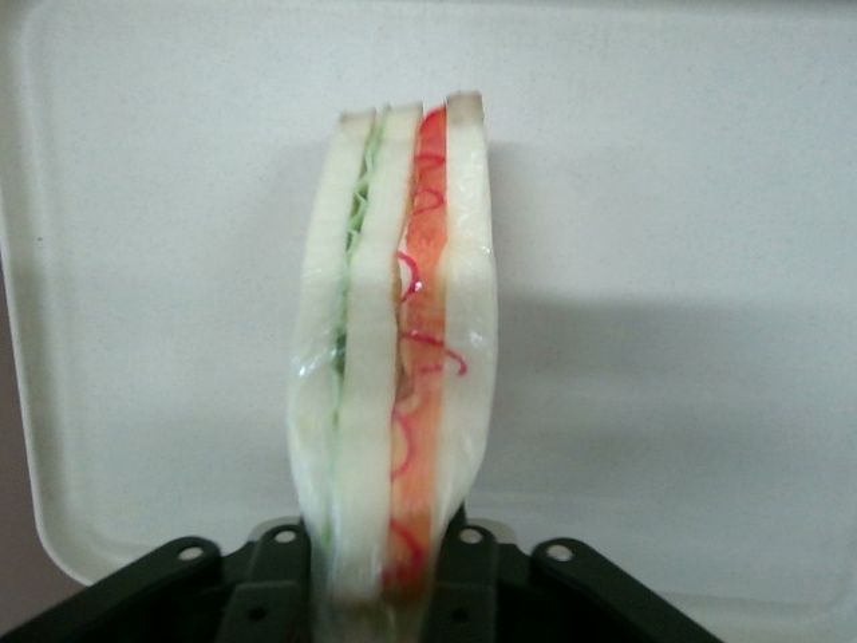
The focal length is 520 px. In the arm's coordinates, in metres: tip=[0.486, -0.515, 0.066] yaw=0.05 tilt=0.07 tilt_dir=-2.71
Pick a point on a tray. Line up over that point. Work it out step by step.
Tray: at (135, 113)
Going straight down, the gripper lands at: (393, 494)
Offset right in the image ≈ -0.107 m
Offset up in the image ≈ 0.128 m
Image right, in the arm's axes = (cos(yaw), sin(yaw)) = (cos(0.05), sin(0.05)) = (0.999, 0.050)
Image up, in the arm's axes = (-sin(yaw), cos(yaw)) = (-0.050, 0.999)
Move = offset right × image right + offset up × image up = -0.107 × (0.999, 0.050) + 0.128 × (-0.050, 0.999) = (-0.113, 0.123) m
New position = tip + move = (0.486, -0.515) + (-0.113, 0.123) = (0.373, -0.392) m
Distance to move = √((-0.113)² + 0.123²) = 0.167 m
Already lined up (within 0.02 m)? 0.167 ≥ 0.02, so no
